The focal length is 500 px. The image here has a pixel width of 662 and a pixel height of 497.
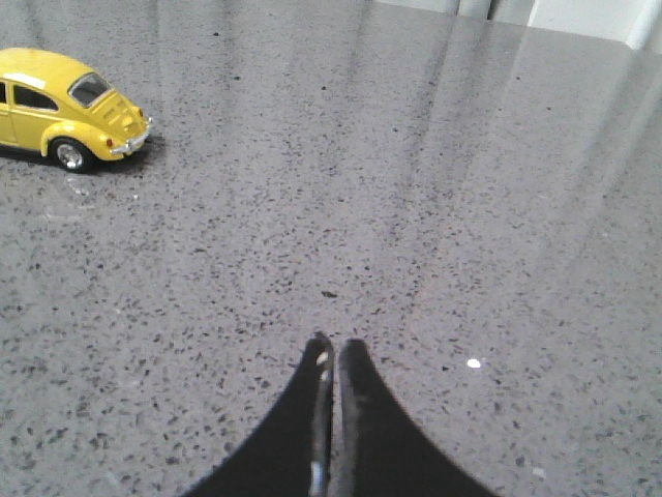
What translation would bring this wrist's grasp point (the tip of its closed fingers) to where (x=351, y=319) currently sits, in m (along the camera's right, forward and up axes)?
(0.006, 0.086, -0.001)

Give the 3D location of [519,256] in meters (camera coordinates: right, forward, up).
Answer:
(0.093, 0.255, -0.009)

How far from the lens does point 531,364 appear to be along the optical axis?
0.644 feet

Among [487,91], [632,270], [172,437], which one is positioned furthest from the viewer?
[487,91]

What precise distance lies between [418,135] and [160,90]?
175mm

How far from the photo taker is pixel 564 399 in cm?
18.5

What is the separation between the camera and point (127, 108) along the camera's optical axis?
269 millimetres

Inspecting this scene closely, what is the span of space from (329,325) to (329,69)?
27.5 cm

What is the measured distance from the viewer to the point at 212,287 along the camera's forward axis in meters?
0.206

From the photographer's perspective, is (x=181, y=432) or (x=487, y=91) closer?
(x=181, y=432)

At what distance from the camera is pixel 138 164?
0.884 feet

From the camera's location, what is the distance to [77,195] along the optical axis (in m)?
0.241

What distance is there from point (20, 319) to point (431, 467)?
0.167 metres

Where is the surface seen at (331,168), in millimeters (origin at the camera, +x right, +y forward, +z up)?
(-2, 298, 41)

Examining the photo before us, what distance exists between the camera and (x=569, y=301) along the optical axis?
0.231 m

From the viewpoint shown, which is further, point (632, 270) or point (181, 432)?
point (632, 270)

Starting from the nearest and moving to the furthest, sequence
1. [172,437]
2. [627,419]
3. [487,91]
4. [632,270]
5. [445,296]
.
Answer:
[172,437], [627,419], [445,296], [632,270], [487,91]

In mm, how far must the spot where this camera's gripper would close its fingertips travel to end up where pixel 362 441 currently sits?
44

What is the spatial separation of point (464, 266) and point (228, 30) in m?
0.328

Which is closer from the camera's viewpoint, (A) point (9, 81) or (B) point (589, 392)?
(B) point (589, 392)

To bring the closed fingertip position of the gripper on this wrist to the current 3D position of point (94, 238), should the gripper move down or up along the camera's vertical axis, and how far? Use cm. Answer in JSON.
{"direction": "up", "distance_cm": 3.1}

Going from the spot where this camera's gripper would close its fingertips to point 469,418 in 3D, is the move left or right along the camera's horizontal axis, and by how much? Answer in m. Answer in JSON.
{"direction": "right", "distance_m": 0.045}

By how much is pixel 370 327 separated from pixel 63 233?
137mm

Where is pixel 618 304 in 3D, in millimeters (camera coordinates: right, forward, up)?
(130, 235, -31)

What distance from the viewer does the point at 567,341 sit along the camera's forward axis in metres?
0.210

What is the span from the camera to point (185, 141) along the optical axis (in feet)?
0.969

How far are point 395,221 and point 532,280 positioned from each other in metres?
0.072
